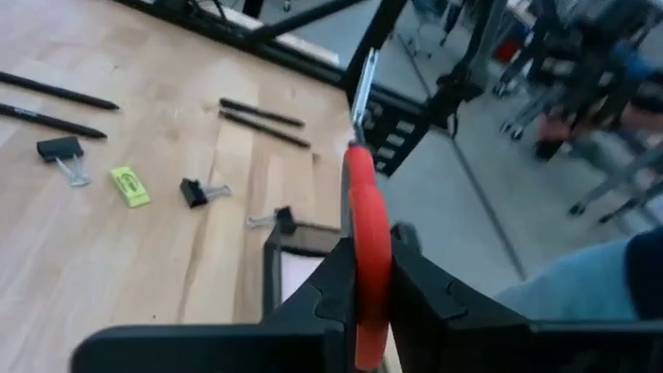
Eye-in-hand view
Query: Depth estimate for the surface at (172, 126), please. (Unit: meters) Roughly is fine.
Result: 0.43 meters.
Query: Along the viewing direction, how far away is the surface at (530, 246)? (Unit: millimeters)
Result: 2266 millimeters.
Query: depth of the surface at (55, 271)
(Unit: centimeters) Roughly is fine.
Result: 26 centimeters.
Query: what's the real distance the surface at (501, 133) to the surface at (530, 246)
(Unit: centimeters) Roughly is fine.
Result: 166 centimeters.
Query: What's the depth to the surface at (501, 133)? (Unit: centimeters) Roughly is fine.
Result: 353 centimeters.
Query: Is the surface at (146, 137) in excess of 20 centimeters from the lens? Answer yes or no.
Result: Yes.
